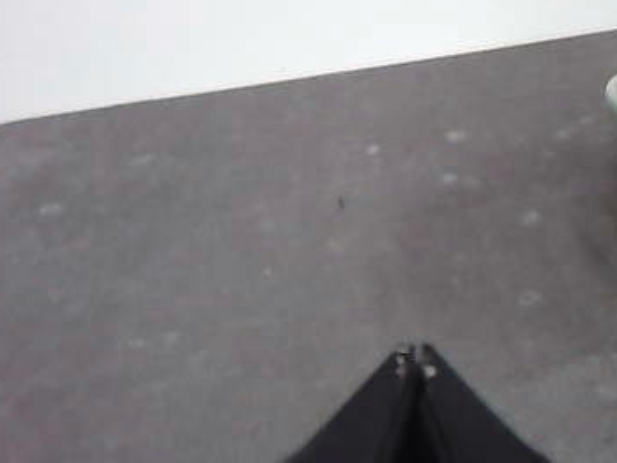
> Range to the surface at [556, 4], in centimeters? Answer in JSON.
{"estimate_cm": 77.2}
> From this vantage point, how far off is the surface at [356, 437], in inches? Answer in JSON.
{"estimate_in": 3.9}
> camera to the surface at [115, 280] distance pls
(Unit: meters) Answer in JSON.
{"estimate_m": 0.507}
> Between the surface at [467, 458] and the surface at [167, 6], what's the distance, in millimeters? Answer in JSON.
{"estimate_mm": 742}
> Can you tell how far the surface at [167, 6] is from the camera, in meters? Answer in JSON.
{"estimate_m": 0.777}
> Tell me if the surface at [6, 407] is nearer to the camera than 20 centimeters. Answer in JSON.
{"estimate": false}
